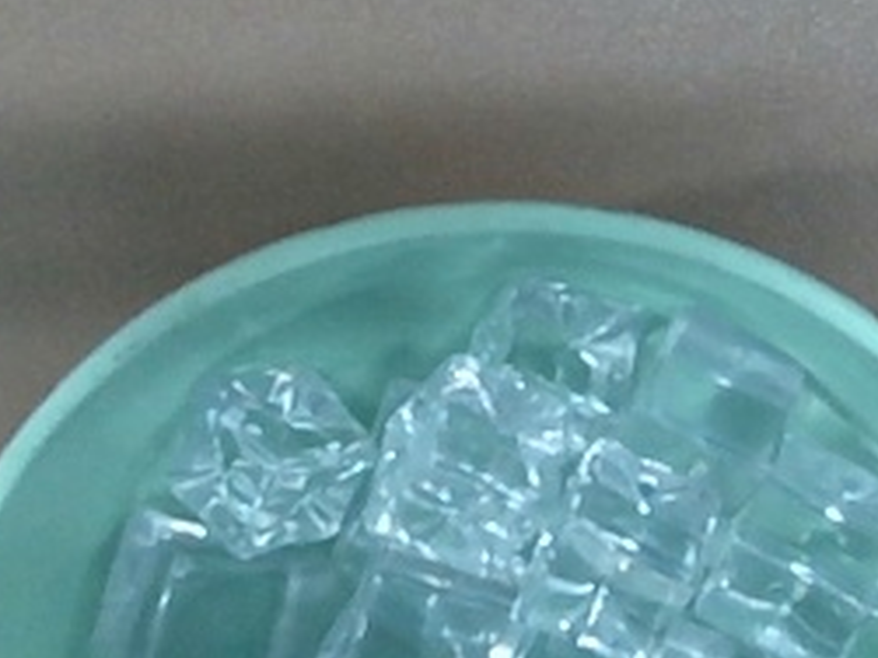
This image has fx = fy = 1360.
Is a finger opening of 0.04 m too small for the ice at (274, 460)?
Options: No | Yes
No
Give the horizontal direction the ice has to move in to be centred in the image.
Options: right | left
right
